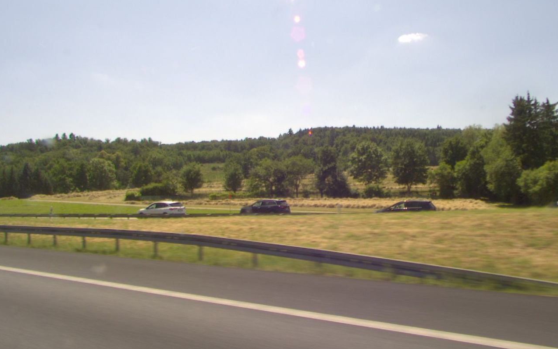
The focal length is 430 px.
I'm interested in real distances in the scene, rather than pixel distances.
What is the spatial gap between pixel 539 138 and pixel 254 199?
4709 centimetres

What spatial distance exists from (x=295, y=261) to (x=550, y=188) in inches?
2028

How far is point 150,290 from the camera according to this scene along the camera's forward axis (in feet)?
26.0

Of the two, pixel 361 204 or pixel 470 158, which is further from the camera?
pixel 470 158

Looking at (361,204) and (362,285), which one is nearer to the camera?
(362,285)

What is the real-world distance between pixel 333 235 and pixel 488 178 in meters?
62.3

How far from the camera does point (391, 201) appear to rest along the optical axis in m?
66.9

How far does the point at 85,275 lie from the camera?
32.0ft

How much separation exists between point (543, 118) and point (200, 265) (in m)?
66.8

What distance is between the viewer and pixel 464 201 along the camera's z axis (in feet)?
233

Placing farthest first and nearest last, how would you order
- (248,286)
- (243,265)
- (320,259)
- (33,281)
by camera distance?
(243,265) > (320,259) > (33,281) > (248,286)

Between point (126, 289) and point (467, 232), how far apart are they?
33.0ft

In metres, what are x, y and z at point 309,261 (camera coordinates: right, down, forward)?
(0.76, 2.06, 10.44)

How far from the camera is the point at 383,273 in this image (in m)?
9.17

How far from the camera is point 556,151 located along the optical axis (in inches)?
2556

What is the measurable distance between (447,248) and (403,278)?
3898 millimetres

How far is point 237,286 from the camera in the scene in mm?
8222

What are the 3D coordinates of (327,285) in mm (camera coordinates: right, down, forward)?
(958, 2071, 8209)

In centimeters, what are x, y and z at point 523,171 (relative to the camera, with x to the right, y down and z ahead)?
(3407, -49, 5747)

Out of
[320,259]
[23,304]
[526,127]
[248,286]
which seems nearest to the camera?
[23,304]

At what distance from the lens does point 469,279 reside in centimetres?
813

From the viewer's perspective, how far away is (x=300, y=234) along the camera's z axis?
15.8 m

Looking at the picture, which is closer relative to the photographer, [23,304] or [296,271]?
[23,304]
